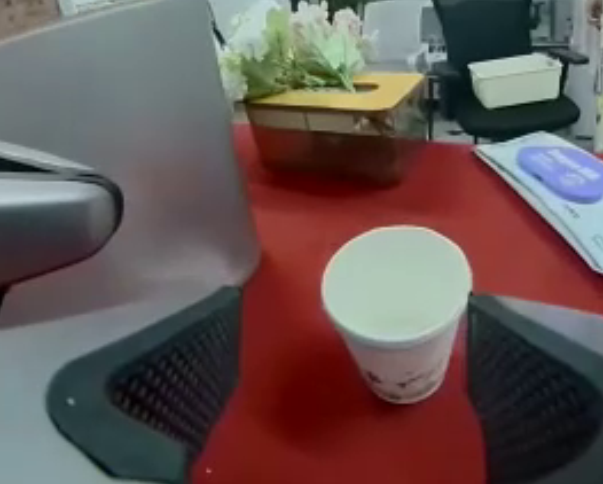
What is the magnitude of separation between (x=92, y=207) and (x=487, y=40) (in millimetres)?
1696

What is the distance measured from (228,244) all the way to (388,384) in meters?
0.154

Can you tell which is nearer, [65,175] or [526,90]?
[65,175]

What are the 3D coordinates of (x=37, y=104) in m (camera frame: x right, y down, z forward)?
(-0.139, -0.060, 0.151)

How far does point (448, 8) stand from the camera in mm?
1213

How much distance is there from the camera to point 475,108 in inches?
47.16

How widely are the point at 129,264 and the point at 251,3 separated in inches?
118.03

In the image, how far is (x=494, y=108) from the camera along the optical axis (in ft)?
3.793

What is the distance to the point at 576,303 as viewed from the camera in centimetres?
21.1

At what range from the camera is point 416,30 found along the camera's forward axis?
5.952 feet

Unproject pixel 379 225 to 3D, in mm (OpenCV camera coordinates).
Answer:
(73, -14, 329)

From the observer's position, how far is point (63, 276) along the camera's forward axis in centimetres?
20.6

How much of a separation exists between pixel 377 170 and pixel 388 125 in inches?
2.39

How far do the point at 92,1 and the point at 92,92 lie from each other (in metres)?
2.823

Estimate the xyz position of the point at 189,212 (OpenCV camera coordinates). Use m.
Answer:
(-0.077, -0.018, 0.238)

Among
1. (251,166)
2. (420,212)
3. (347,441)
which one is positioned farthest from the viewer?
(251,166)

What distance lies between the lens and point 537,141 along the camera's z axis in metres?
0.325

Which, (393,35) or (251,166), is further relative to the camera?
(393,35)

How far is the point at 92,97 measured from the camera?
0.165 m

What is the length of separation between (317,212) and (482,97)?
46.26 inches

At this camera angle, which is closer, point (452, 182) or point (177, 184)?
point (177, 184)

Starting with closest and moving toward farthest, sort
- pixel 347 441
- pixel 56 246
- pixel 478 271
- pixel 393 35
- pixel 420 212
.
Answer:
pixel 56 246
pixel 347 441
pixel 478 271
pixel 420 212
pixel 393 35

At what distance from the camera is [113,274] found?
0.226 metres
